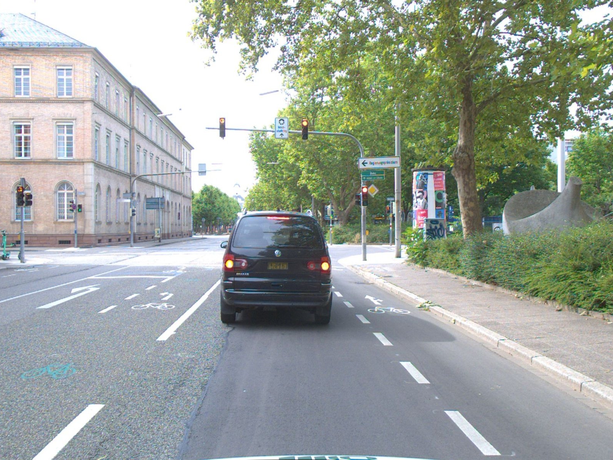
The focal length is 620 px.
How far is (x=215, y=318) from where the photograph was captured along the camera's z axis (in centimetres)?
1019

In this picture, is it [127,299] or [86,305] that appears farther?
[127,299]

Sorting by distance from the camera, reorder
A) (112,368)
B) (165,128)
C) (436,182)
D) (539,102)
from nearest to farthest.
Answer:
(112,368), (539,102), (436,182), (165,128)

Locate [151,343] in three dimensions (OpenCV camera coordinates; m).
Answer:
(-2.00, 1.39, 7.94)

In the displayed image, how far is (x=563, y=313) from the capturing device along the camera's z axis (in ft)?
32.9

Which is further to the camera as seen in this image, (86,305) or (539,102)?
(539,102)

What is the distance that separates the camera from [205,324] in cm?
957

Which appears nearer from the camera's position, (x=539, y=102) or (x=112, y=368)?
(x=112, y=368)

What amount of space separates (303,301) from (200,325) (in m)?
1.71

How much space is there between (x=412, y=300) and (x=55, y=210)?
3674 centimetres

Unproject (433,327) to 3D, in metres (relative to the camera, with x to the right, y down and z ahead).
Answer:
(1.98, 1.45, 9.68)

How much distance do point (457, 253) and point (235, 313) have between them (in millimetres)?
9504

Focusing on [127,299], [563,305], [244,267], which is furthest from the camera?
[127,299]

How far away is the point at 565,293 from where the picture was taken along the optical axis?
409 inches

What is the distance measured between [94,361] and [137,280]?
1046 centimetres

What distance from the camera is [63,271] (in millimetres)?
21544

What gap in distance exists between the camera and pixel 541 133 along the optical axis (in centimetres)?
1877

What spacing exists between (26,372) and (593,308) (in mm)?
8174

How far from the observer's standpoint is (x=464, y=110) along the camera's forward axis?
17.8 meters

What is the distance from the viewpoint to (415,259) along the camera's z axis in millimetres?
22293

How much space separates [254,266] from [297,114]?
1604 inches

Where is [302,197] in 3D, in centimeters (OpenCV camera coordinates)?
(-52, -397, 7894)

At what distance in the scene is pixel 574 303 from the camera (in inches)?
412
